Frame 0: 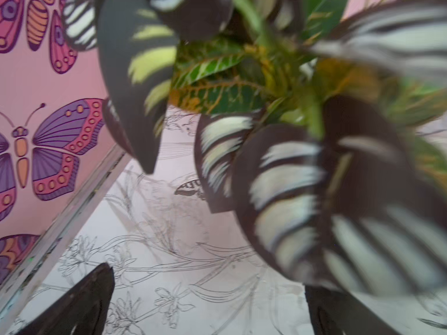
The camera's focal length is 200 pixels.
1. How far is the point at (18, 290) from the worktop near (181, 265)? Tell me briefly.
It's about 203 mm.
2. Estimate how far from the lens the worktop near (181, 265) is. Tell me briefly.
About 233 mm.
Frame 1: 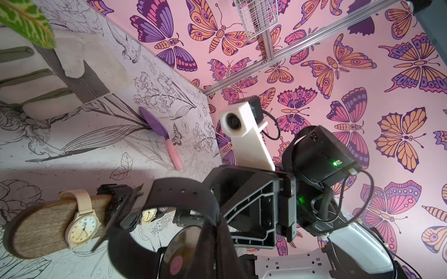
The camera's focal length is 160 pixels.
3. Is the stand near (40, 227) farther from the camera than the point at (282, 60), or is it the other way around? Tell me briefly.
It would be the point at (282, 60).
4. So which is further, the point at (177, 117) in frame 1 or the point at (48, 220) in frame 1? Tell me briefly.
It would be the point at (177, 117) in frame 1.
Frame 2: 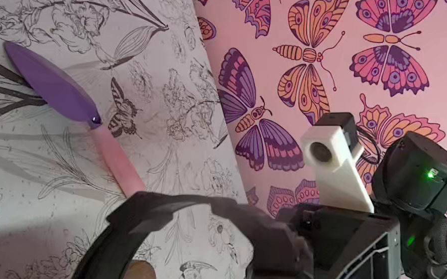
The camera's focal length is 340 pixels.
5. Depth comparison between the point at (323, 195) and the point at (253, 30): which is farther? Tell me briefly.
The point at (253, 30) is farther.
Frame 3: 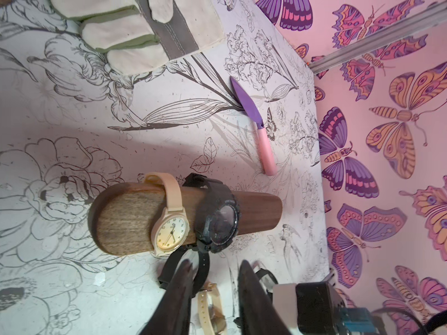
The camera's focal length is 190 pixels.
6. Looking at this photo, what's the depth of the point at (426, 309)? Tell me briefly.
Looks like 549 mm.
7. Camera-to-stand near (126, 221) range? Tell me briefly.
Maybe 133 mm.
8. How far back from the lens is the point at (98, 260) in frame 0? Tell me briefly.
It's roughly 235 mm from the lens.
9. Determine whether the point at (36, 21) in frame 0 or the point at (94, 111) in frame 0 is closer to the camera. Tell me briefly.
Going with the point at (36, 21) in frame 0.
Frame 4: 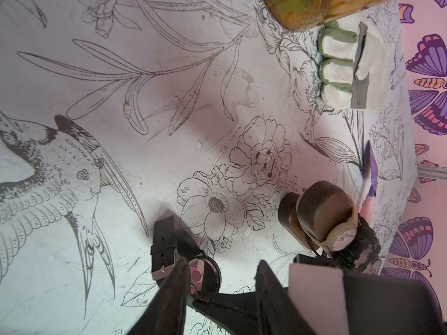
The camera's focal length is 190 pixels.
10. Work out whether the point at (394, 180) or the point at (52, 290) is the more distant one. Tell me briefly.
The farther one is the point at (394, 180).
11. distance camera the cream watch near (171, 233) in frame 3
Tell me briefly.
About 152 mm.
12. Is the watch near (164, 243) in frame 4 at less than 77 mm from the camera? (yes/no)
no
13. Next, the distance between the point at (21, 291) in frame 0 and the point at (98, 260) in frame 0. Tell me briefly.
About 93 mm apart.
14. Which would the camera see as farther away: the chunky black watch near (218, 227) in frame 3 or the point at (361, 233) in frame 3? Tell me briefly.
The point at (361, 233) in frame 3 is further.
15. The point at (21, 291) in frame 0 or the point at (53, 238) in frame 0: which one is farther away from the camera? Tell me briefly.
The point at (53, 238) in frame 0.
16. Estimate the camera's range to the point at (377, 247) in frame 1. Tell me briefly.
It's roughly 285 mm from the lens.
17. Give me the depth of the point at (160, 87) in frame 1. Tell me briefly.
Depth: 562 mm.
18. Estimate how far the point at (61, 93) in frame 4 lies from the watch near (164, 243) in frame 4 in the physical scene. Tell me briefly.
Looks like 123 mm.
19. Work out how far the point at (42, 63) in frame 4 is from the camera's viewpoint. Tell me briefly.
Around 114 mm.
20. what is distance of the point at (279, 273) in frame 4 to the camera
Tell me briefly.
That's 302 mm.
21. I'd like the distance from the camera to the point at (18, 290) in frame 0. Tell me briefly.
224 mm.
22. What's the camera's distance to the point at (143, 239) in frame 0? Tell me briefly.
Looks like 250 mm.
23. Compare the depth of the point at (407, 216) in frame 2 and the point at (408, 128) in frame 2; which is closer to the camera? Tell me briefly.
The nearer one is the point at (407, 216) in frame 2.
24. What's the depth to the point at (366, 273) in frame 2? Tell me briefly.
Somewhere near 256 mm.
